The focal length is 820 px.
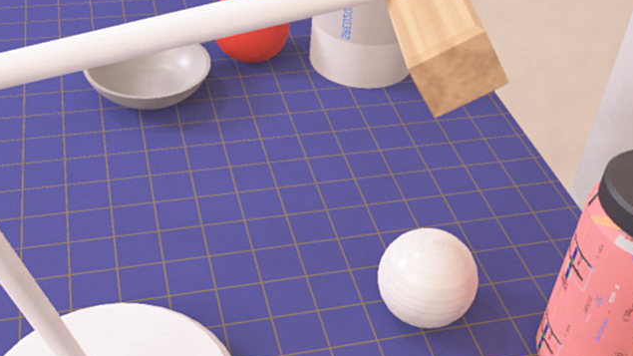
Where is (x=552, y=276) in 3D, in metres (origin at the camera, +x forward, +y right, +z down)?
(0.519, 0.149, 0.062)

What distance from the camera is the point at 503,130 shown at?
2.088 feet

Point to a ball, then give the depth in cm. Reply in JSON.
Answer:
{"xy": [428, 277], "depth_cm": 44.4}

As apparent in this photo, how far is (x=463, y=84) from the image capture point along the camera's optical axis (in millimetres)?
250

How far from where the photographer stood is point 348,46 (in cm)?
64.6

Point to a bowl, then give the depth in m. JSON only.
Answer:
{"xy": [153, 78], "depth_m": 0.651}

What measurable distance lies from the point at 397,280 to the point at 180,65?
29.7 cm

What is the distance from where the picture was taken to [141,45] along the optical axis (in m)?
0.275

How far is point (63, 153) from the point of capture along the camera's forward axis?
580mm

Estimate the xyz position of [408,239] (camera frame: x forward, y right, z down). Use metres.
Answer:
(0.460, 0.051, 0.035)

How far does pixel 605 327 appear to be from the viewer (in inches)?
16.07

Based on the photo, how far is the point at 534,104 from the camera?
191.6 centimetres

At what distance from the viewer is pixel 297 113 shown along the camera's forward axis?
63.5 centimetres
